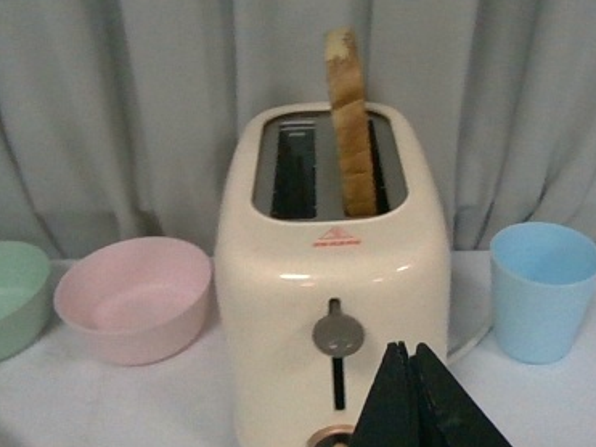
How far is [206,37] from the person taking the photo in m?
0.451

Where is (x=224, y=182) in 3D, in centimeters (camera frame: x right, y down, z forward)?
(-6.0, -3.4, 52.6)

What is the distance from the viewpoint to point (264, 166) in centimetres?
40.0

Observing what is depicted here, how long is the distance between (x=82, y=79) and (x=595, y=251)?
0.383 metres

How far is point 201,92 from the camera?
1.550 ft

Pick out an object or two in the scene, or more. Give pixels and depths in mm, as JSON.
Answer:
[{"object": "toaster", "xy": [330, 285], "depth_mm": 309}]

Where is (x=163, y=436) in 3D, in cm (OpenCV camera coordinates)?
(-8.9, 14.1, 42.9)

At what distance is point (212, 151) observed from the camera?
50.6cm

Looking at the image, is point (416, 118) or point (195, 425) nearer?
point (195, 425)

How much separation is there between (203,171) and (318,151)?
0.131 meters

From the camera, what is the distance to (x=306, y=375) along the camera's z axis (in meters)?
0.333

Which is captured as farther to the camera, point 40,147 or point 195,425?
point 40,147

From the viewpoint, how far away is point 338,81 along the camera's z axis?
1.143 feet

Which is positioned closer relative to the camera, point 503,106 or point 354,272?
point 354,272

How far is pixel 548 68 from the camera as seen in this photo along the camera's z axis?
0.450m

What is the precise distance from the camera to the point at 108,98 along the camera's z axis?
18.87 inches

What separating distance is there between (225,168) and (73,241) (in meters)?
0.168

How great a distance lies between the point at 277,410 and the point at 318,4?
26.9 centimetres
